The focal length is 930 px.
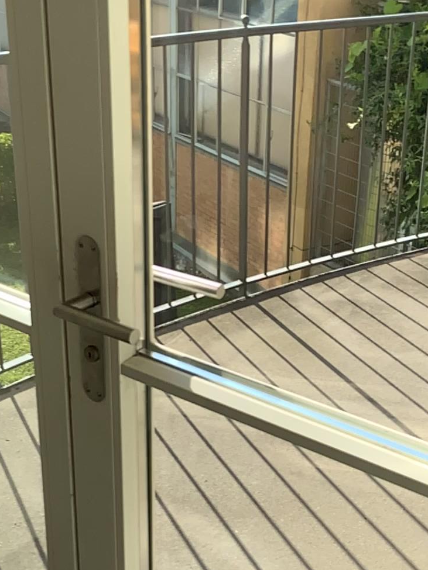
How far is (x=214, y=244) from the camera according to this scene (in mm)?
2786

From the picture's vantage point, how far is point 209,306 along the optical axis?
2.86 m

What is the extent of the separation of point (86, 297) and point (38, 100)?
0.25 meters

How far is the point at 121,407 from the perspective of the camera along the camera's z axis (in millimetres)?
1255

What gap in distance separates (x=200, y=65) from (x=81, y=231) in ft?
4.77

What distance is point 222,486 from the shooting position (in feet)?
8.30

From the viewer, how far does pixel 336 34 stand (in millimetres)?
3046

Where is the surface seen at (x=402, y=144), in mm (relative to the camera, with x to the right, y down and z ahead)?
(716, -534, 3594)

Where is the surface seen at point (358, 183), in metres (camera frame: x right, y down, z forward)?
(0.52, -0.37, 3.41)

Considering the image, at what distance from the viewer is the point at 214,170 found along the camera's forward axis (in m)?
2.68

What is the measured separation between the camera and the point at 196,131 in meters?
2.57

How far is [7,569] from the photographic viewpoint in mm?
2326

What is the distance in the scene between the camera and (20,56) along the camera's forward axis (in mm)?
1138

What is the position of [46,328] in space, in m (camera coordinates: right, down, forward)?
(-0.22, 0.06, 1.24)
